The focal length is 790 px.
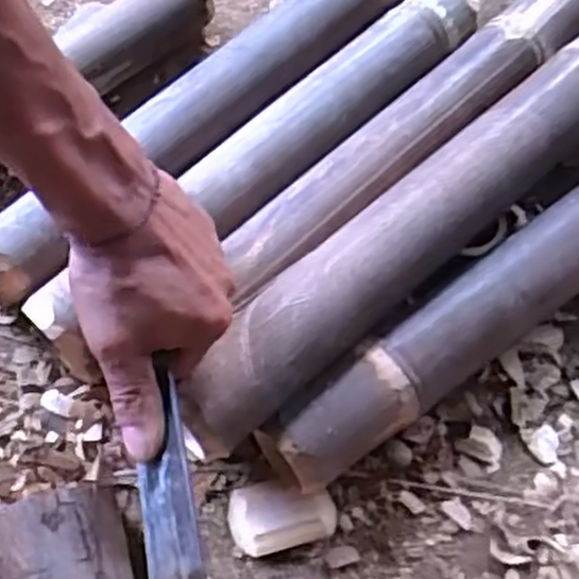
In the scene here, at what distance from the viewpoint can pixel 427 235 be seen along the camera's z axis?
478mm

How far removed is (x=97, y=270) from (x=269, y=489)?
0.648 feet

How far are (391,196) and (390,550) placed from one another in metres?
0.212

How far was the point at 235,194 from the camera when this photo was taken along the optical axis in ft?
1.666

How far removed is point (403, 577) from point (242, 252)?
0.211 meters

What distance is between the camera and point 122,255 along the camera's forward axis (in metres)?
0.354

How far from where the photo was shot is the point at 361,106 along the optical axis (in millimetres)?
546

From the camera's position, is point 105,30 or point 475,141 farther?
point 105,30

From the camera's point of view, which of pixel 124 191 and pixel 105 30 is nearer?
pixel 124 191

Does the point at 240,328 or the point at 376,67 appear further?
the point at 376,67

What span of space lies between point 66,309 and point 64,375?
2.29 inches

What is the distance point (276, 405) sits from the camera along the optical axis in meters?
0.438

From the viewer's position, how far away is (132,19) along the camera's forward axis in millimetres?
562

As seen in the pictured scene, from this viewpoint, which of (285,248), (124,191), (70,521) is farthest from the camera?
(285,248)

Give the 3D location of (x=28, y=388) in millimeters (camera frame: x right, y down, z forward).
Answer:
(-170, 64, 498)

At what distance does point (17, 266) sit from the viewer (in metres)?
0.480

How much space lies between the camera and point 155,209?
1.191 feet

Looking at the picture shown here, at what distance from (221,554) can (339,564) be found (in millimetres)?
69

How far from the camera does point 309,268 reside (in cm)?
46.5

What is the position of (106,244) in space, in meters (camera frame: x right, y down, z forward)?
(-0.083, -0.020, 0.349)

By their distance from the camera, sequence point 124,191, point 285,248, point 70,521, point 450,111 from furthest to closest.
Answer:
point 450,111 > point 285,248 > point 70,521 > point 124,191

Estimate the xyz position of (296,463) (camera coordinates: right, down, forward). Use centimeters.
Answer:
(0.3, 9.6, 44.4)
